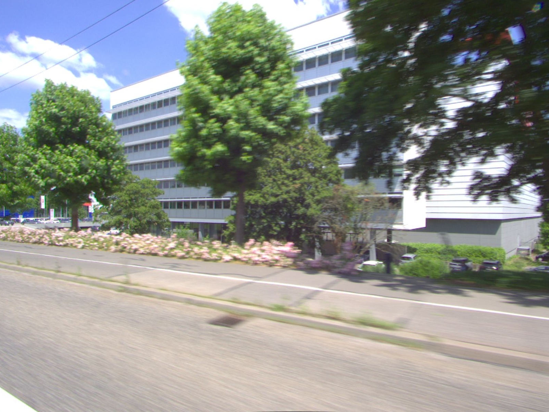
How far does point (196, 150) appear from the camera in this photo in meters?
10.6

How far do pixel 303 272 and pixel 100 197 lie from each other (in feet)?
47.4

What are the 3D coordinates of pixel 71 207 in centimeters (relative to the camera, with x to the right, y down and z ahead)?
(-1031, 6, 1780)

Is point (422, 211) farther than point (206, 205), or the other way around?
point (206, 205)

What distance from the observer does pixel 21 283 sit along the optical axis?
8.06 m

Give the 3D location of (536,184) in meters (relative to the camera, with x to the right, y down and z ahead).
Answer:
(9.58, -0.76, 11.82)

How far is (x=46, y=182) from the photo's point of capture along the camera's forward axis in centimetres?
1624

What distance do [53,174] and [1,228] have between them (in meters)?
9.09

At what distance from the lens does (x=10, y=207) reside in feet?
84.2

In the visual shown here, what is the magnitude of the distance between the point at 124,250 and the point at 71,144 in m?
7.25

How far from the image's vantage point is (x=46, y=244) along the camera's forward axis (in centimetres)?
1637

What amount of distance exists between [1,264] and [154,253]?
14.3ft

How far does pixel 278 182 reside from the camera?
2414 centimetres

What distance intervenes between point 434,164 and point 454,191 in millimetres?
41353

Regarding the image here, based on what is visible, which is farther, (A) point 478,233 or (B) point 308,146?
(A) point 478,233

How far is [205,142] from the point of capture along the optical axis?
10.2 m

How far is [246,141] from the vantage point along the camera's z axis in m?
9.99

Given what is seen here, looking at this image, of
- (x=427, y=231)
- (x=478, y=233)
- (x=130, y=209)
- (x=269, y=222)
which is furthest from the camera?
(x=427, y=231)

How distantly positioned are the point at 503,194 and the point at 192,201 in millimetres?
48990

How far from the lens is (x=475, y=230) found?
46.4 m

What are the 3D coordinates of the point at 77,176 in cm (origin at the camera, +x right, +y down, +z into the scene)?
(-928, -130, 1650)

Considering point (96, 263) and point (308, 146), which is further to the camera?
point (308, 146)

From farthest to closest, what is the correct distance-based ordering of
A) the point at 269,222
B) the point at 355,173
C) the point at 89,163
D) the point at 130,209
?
1. the point at 130,209
2. the point at 269,222
3. the point at 89,163
4. the point at 355,173
